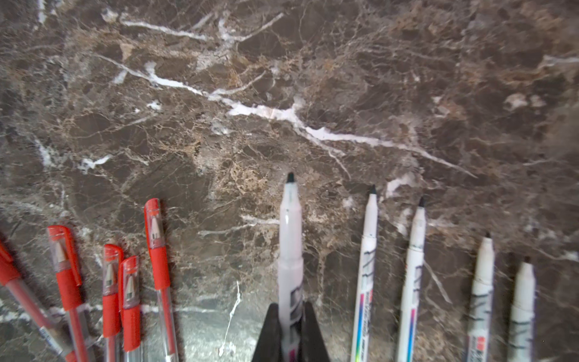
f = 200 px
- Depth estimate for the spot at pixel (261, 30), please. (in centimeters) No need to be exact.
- 17 cm
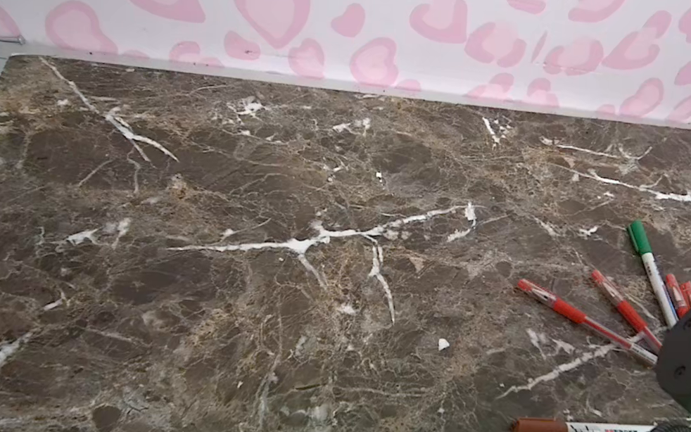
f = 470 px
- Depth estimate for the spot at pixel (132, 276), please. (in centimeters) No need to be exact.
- 37 cm
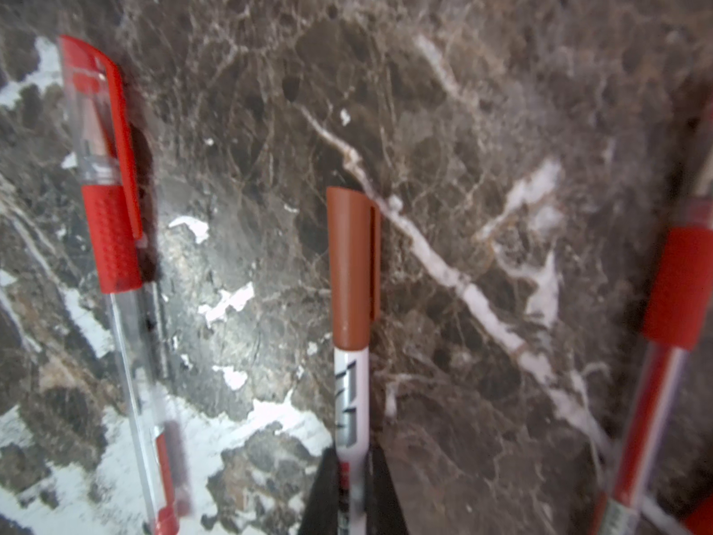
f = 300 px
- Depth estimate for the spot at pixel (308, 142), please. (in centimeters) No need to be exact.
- 9 cm
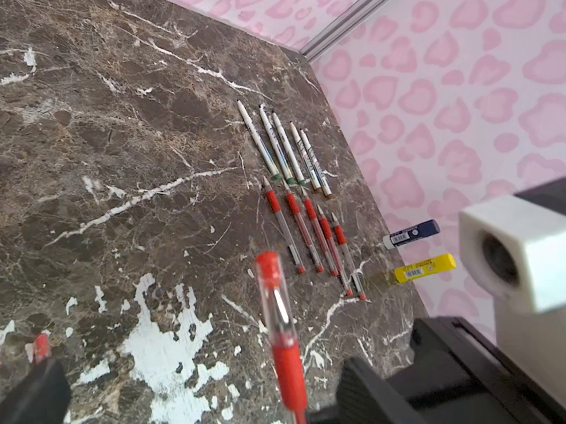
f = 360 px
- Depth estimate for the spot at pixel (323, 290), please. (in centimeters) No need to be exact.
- 55 cm
